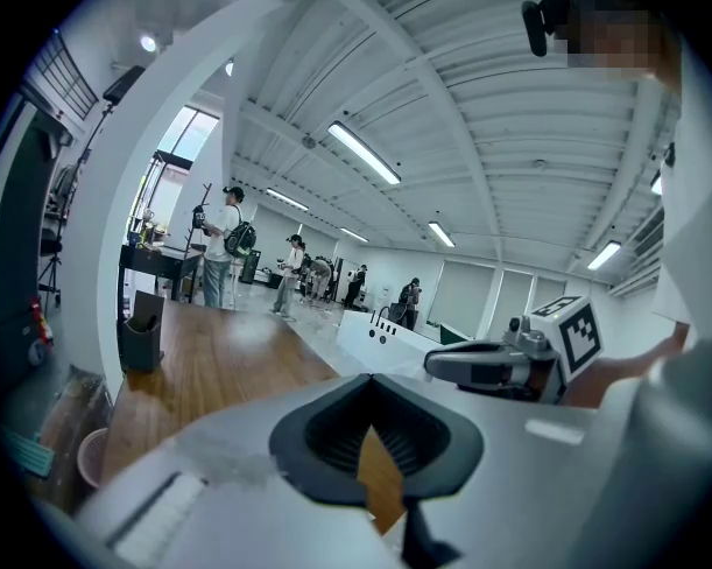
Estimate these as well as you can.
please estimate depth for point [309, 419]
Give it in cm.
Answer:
about 6.2 cm
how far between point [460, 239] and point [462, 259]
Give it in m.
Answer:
about 0.622 m
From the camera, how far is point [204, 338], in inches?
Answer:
about 18.2 in
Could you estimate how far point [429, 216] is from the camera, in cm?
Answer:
about 325.9 cm
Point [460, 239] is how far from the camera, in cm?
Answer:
about 355.9 cm
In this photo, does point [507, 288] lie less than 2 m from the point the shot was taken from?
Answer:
no
